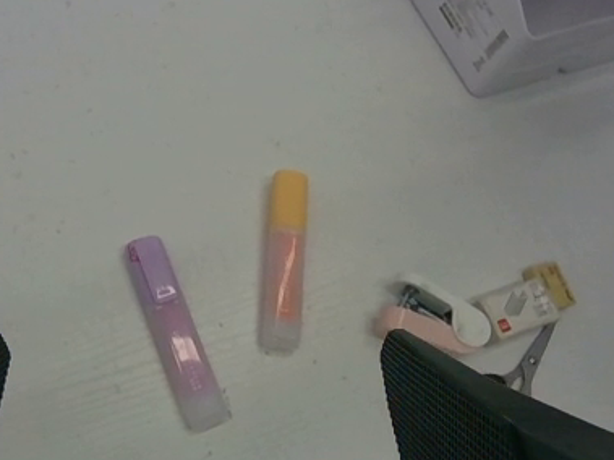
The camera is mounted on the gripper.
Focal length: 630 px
**If you sort the lilac highlighter at (x=183, y=357) and the orange highlighter at (x=287, y=214) by negative x ascending, which is at index 0, the orange highlighter at (x=287, y=214) or the lilac highlighter at (x=183, y=357)?**
The orange highlighter.

**Hit the white organiser box at (x=525, y=0) sideways toward the farthest side edge of the frame. Which way is that, right or left?**
Left.

**Going by the picture, should the white organiser box at (x=525, y=0) be shifted right or left to make it more off-centre?**
Right.

**In a y-up frame laid over the photo, is the y component of the offset vector from the orange highlighter at (x=287, y=214) toward the lilac highlighter at (x=183, y=357) positive or negative?**
Negative.

**With the origin at the lilac highlighter at (x=183, y=357) and x increasing to the right in the image, is the orange highlighter at (x=287, y=214)'s x coordinate negative or positive?**
Positive.

